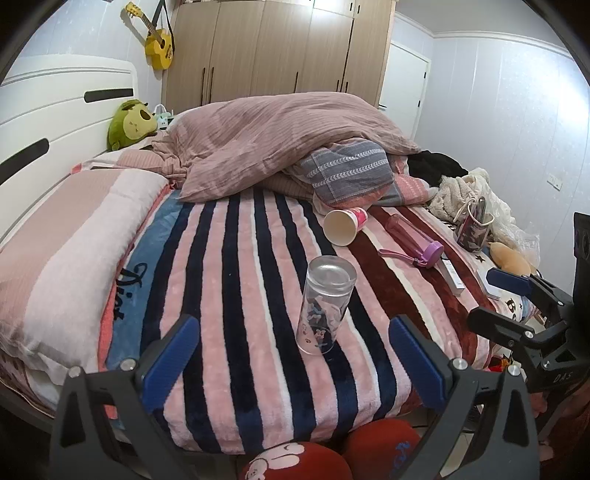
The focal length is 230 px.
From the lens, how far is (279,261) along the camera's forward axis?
45.2 centimetres

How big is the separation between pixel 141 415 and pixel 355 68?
8.459 feet

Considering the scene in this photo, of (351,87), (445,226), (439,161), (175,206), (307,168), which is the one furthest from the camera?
(351,87)

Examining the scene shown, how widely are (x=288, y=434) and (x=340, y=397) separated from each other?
0.091 metres

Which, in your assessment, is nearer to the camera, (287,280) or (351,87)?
(287,280)

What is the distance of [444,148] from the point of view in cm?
230.7

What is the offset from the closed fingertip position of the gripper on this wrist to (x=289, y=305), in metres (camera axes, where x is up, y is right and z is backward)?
(-0.058, -0.007, -0.241)

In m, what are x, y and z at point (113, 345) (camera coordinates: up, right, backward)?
(-0.140, -0.265, -0.233)

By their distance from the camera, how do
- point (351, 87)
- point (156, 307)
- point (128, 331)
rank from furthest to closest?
1. point (351, 87)
2. point (156, 307)
3. point (128, 331)

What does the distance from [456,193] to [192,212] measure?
954mm

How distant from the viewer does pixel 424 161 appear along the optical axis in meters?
0.894

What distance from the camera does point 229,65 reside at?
1481 millimetres

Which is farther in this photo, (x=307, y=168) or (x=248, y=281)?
(x=307, y=168)

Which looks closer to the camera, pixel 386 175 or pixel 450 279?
pixel 450 279

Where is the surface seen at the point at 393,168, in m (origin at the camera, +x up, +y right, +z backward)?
(0.361, 0.441, -0.885)

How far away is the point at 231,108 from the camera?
2.273 feet

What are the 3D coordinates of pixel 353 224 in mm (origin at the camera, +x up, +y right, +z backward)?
(56, 129, -478)

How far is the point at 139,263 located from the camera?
14.51 inches

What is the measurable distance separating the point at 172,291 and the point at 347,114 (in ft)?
2.522

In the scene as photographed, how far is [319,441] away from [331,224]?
17.36 inches

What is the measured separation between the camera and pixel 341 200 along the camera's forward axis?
1.965 ft

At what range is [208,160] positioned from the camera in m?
0.625

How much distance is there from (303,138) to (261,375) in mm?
603

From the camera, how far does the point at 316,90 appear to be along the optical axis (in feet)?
5.878

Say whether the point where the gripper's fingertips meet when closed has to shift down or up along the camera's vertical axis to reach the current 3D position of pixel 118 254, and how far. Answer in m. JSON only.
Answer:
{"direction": "up", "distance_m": 0.027}

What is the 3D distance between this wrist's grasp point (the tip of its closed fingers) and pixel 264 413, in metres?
0.205

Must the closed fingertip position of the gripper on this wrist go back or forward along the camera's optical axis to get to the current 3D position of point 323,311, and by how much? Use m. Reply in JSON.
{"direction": "forward", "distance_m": 0.126}
